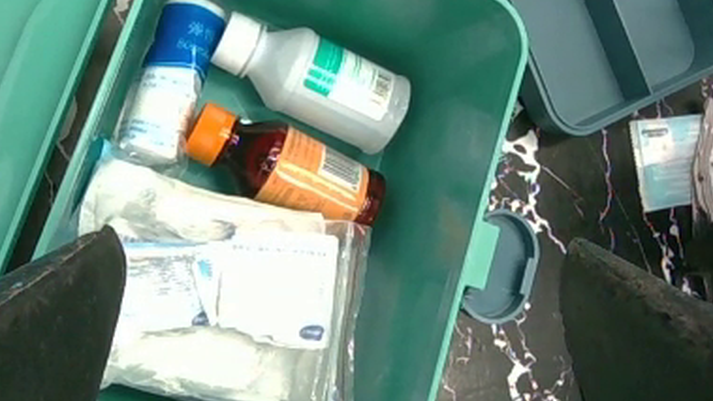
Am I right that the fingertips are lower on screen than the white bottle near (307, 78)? Yes.
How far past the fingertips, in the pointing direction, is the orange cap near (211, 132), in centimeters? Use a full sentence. Along the gripper's pointing direction, the orange cap near (211, 132) lies ahead of the fingertips by 15.5cm.
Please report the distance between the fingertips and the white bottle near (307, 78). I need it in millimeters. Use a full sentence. Measured from the fingertips, the white bottle near (307, 78) is 222mm away.
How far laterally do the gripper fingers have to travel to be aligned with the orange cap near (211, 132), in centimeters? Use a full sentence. Laterally, the orange cap near (211, 132) lies away from the gripper tips by 6.4cm to the left.
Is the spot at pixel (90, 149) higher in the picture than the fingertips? Yes.
